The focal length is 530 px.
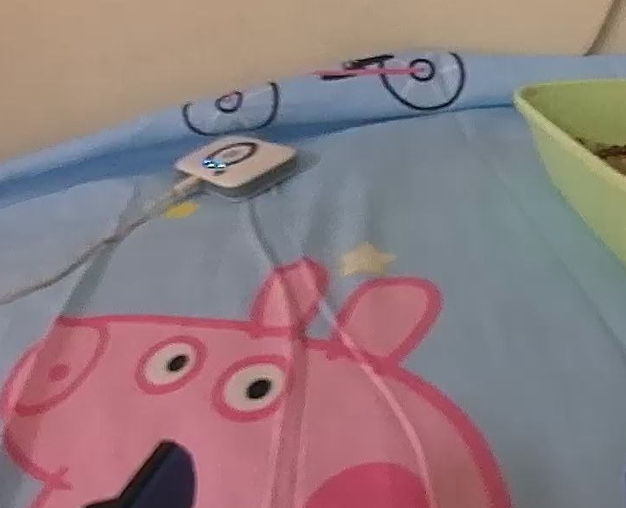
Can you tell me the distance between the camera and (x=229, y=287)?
262 mm

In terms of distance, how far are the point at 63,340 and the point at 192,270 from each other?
0.262 feet

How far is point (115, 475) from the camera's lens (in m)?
0.176

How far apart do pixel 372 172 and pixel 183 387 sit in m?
0.194

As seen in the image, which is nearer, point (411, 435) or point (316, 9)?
point (411, 435)

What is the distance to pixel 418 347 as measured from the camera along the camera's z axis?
20.0cm

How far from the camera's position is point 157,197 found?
0.377 meters

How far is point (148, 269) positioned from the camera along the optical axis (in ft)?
0.969

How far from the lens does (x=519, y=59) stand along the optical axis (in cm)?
41.1

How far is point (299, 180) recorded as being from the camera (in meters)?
0.354

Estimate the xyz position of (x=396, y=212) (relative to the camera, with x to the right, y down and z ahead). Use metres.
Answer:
(0.046, -0.023, 0.292)

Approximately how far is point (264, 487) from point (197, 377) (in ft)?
0.215

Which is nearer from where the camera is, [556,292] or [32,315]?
[556,292]

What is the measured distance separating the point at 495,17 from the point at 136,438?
42.1 cm

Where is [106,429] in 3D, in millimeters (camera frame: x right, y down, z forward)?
(-86, 68, 196)

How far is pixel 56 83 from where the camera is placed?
438mm

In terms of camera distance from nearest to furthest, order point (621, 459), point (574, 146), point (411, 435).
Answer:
point (621, 459) < point (411, 435) < point (574, 146)
